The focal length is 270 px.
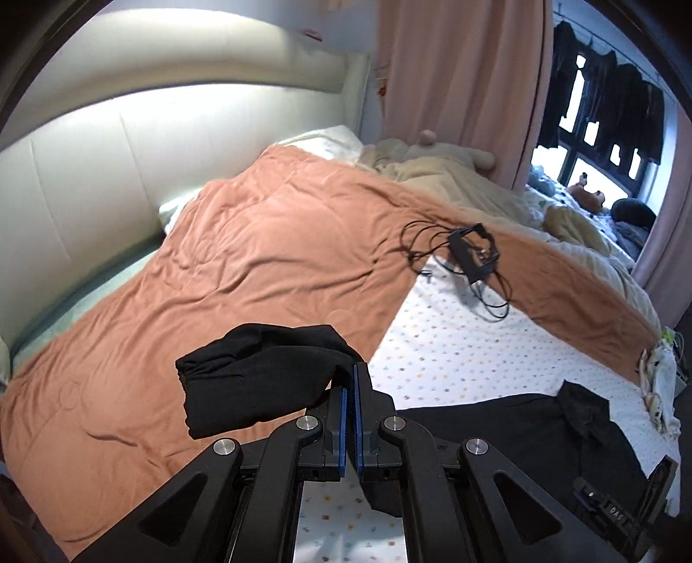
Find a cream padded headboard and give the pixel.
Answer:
(108, 165)

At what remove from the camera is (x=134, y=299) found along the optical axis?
39.9cm

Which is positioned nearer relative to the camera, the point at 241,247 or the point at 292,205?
the point at 241,247

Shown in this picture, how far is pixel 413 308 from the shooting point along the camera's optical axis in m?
0.519

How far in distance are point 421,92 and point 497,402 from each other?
4.554 feet

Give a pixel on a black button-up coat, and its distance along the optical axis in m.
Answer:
(519,438), 0.310 m

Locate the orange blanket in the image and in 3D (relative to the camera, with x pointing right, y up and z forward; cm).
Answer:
(268,260), at (-14.8, 7.6, 47.6)

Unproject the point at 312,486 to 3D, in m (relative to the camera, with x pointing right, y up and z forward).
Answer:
(-0.042, -0.214, 0.252)

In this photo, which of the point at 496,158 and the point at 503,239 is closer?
the point at 503,239

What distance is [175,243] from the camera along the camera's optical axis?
0.481 m

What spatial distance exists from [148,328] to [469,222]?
29.42 inches

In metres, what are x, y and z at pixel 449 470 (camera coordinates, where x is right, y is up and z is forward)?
(0.028, -0.047, 0.059)

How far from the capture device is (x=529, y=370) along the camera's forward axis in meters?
0.448

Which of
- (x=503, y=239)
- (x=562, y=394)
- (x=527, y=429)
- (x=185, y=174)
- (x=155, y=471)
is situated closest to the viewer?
(x=155, y=471)

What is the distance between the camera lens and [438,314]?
0.520 metres

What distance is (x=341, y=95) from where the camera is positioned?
1055mm

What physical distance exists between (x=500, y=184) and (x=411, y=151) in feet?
1.591

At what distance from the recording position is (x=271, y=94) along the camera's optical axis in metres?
0.674

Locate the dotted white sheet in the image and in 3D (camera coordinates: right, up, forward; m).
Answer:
(454, 347), at (0.200, -0.086, 0.466)

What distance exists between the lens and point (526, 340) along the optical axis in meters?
0.506

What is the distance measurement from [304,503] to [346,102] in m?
1.513
